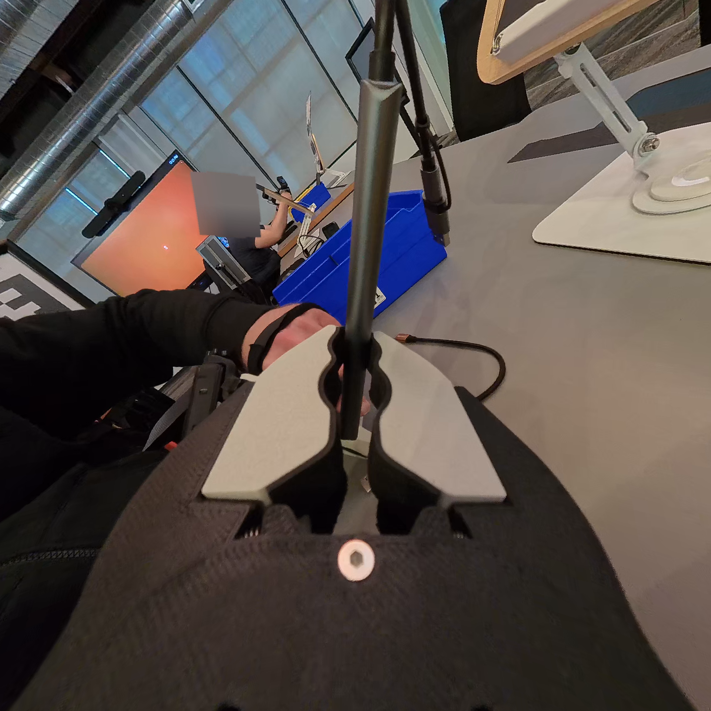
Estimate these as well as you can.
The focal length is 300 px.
How far away does the grey connector near (436, 215) sit from the point where this was shot? about 17.9 centimetres
How far away does the slim dark grey hub near (371, 230) sit from the point where this was shot? about 8.6 centimetres
How far away does the blue bin near (396, 265) sit from the point where this was shot? about 43.4 centimetres
How far away does the point at (436, 14) sit from the point where this was shot? about 385.6 centimetres
How far away does the point at (593, 17) sit from the point where this was shot? about 19.5 centimetres
How far away does the point at (40, 68) sit from the point where this was shot? about 275.0 centimetres
Find the difference in distance from the camera, the point at (74, 299) versus the point at (613, 528). about 56.8 centimetres
